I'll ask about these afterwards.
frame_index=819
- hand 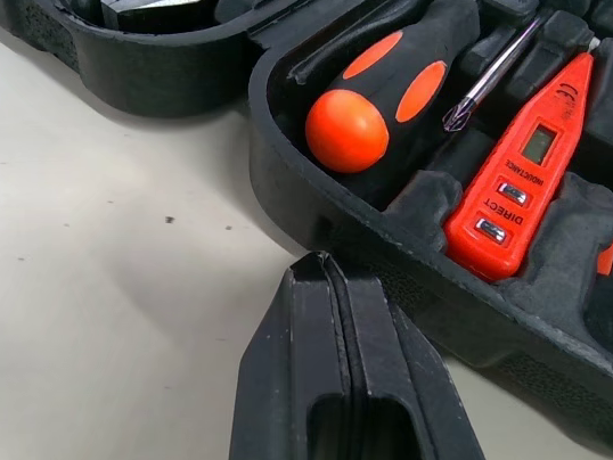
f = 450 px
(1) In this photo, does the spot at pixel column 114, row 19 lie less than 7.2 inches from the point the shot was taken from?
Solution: yes
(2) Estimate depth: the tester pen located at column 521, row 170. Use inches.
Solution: 4.5
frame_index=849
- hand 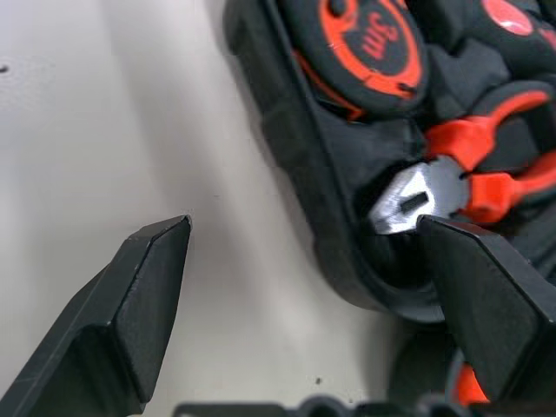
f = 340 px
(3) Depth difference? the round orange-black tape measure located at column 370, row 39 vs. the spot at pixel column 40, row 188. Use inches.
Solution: 1.0
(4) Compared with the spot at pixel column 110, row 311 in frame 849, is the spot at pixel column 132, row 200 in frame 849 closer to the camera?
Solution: no
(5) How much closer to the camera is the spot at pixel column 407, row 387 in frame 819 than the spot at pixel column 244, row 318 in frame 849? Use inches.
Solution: 1.8
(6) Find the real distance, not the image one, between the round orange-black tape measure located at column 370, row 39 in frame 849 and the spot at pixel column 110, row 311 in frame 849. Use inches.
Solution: 4.5
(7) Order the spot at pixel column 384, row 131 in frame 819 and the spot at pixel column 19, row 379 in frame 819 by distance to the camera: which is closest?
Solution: spot at pixel column 19, row 379 in frame 819
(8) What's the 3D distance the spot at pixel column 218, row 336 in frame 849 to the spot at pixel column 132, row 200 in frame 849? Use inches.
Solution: 1.9
